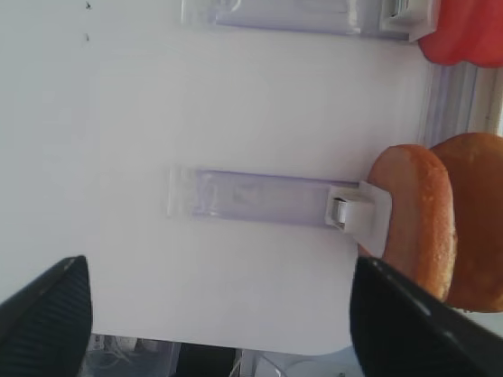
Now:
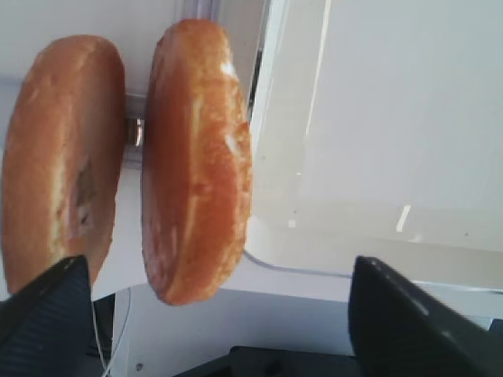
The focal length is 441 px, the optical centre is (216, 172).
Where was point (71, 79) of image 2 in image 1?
[440, 163]
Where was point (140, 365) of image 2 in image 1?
out of view
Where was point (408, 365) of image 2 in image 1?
on the gripper
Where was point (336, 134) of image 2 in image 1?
out of view
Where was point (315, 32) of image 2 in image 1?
out of view
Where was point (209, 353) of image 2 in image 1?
out of view
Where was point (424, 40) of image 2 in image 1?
out of view
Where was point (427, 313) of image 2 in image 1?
on the gripper
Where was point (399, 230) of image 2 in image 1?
out of view
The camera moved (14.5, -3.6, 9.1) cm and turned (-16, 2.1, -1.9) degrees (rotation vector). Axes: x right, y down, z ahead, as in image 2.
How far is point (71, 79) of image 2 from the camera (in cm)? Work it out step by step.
Match in image 1: (440, 163)
Lens distortion: small
Corrected for the turn = (440, 163) rotated by (16, -2.1, 1.9) degrees = (431, 45)
Parallax in x = 431 − 71 = 360 px
Pixels from centre = 431 − 216 = 215 px
Depth = (focal length × move right − pixels from centre × move ahead) / parallax = (441 × 14.5 − 215 × 9.1) / 360 = (6394.5 − 1956.5) / 360 = 4438 / 360 = 12.3 cm
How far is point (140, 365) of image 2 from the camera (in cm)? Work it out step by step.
Match in image 1: out of view, so can't triangulate
Depth ≈ 56.9 cm
